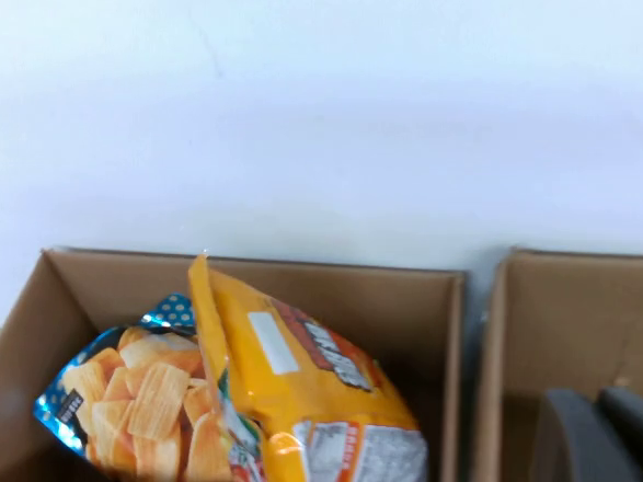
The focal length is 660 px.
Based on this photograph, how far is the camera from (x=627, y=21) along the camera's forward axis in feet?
1.02

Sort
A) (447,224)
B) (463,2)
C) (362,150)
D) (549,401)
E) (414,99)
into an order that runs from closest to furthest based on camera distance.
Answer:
(549,401) < (463,2) < (414,99) < (362,150) < (447,224)

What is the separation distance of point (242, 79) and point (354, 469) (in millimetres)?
221

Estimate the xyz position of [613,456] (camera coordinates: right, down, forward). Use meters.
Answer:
(0.039, 0.029, 0.089)

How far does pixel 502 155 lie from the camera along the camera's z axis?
383 mm

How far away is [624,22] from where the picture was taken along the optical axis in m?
0.31

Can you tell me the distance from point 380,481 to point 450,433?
4.8cm

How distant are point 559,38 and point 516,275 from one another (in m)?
0.15

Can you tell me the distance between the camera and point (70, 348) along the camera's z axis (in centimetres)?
52.8

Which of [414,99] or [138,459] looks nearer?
[414,99]

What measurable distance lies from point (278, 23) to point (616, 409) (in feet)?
0.92

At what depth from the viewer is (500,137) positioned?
0.37m

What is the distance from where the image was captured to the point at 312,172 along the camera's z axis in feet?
1.37

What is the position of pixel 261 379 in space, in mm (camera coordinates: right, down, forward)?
(-30, 68, 324)

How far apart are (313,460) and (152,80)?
0.743ft

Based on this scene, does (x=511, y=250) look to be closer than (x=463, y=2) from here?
No

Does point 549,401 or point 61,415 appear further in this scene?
point 61,415

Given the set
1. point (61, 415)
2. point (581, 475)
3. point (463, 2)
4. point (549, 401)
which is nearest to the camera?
point (581, 475)

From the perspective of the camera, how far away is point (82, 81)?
387 mm

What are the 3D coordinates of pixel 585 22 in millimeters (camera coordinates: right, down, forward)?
(123, -102, 315)

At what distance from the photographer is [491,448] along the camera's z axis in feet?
1.10

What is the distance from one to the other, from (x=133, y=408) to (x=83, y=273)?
0.11m

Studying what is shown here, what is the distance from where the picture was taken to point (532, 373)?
0.49m
